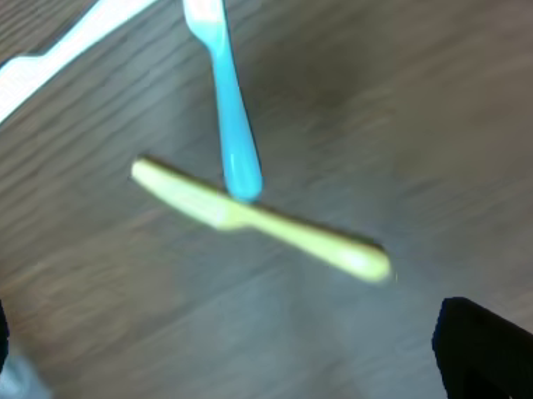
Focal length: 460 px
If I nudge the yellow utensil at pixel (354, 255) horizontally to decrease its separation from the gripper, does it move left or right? left
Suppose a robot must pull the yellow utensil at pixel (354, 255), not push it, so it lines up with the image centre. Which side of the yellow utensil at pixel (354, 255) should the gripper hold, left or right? left
